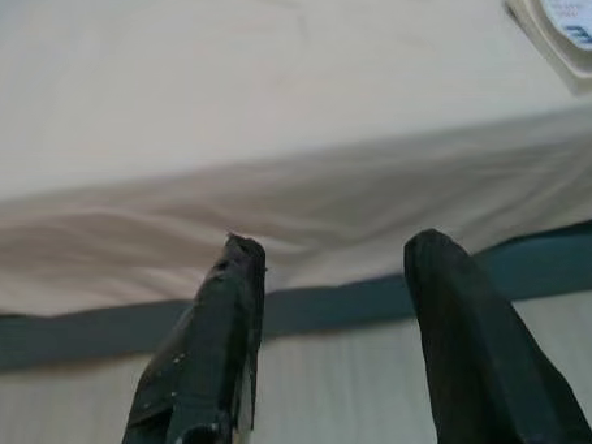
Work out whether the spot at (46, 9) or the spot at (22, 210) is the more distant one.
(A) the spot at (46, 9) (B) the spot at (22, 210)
(A) the spot at (46, 9)

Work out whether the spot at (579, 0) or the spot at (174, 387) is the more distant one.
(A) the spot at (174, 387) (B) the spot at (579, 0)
(B) the spot at (579, 0)

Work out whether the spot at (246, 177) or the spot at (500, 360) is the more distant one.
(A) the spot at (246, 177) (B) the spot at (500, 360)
(A) the spot at (246, 177)

